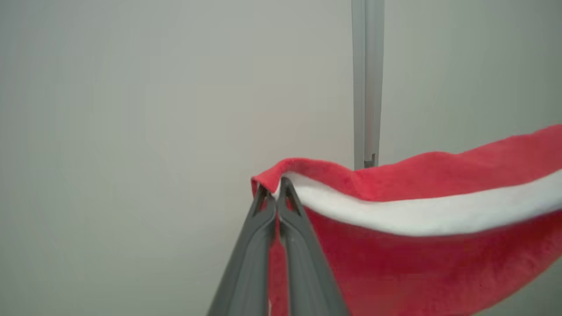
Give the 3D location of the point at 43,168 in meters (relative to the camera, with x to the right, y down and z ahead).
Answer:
(-0.278, 0.002, 0.241)

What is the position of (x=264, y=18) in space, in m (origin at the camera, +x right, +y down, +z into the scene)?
(-0.022, -0.209, 0.299)

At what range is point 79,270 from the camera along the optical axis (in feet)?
0.96

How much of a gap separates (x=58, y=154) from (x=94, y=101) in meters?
0.08

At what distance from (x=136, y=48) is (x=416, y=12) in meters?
0.47

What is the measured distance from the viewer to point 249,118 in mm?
335

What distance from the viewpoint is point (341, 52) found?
373 millimetres

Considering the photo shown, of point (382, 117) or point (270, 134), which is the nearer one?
point (270, 134)

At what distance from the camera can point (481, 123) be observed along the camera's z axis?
50.2cm

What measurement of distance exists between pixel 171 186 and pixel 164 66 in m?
0.16

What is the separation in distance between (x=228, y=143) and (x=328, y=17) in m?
0.26

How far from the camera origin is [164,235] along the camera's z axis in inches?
13.08

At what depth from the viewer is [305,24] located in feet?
1.07

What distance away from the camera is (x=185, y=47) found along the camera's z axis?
27.0 centimetres

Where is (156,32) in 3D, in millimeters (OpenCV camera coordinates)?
(-147, -161, 252)

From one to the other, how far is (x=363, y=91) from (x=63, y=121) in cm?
46.1

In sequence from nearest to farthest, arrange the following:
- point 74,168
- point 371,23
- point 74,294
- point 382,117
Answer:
point 74,168 → point 74,294 → point 371,23 → point 382,117

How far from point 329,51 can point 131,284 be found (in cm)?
49.8

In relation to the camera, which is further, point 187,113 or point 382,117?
point 382,117

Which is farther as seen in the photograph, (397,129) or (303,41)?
(397,129)

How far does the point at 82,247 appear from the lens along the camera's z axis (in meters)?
0.29

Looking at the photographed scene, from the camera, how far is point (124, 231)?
0.30 m

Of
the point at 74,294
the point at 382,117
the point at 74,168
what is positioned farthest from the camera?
the point at 382,117
